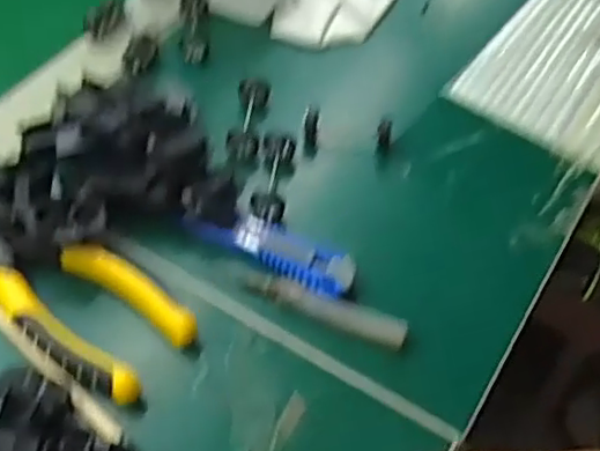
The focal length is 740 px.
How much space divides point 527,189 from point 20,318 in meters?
0.285

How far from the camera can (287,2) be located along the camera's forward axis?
525 millimetres

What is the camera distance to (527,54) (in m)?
0.492

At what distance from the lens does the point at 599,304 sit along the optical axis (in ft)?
2.089

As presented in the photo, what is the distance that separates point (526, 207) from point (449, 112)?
3.33 inches

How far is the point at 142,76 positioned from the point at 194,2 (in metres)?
0.068

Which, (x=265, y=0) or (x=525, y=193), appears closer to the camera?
(x=525, y=193)

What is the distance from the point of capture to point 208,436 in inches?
13.38

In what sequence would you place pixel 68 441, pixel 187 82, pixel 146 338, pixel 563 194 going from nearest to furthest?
1. pixel 68 441
2. pixel 146 338
3. pixel 563 194
4. pixel 187 82

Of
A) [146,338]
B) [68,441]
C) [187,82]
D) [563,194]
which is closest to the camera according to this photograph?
[68,441]

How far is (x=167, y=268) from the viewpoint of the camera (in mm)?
387

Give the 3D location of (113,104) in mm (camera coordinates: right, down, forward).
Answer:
(-104, -67, 413)

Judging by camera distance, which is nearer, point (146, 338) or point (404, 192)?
point (146, 338)

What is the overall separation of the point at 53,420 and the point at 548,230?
27.6cm

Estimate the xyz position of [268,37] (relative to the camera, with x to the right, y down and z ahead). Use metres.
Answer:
(-0.022, -0.130, 0.511)

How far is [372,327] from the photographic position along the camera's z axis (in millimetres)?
370

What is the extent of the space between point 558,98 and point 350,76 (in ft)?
1.694

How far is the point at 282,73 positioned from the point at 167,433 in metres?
0.274

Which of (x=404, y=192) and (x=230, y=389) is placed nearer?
(x=230, y=389)

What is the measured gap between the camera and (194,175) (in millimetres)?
400

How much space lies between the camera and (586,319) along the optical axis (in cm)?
63.4

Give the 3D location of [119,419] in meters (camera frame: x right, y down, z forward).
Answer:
(-0.083, 0.089, 0.342)

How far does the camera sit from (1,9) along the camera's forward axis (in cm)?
88.5
